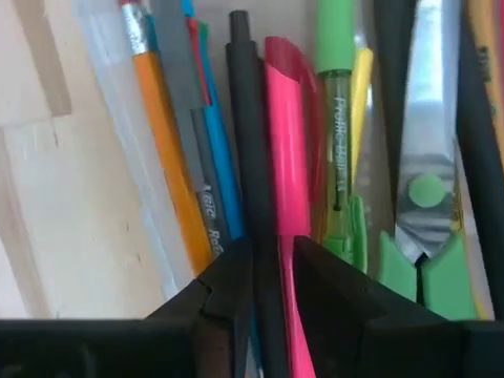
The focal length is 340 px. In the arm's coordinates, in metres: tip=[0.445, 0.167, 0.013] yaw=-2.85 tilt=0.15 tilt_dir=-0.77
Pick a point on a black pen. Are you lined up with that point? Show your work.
Black pen: pixel (248, 125)
Spot straight below the gripper: (272, 248)
Gap right in the image ≈ -0.008 m
Gap up in the image ≈ 0.038 m
Image right, in the arm's axes = (cos(yaw), sin(yaw)) = (cos(-2.85), sin(-2.85)) = (-0.958, -0.287)
Image up, in the arm's axes = (-sin(yaw), cos(yaw)) = (0.287, -0.958)
Move = gap right × image right + gap up × image up = -0.008 × (-0.958, -0.287) + 0.038 × (0.287, -0.958) = (0.019, -0.034) m
Goal = tip + move = (0.445, 0.167) + (0.019, -0.034) = (0.464, 0.133) m
Distance to move = √(0.019² + (-0.034)²) = 0.039 m
Lined up (within 0.02 m)? 0.039 ≥ 0.02, so no
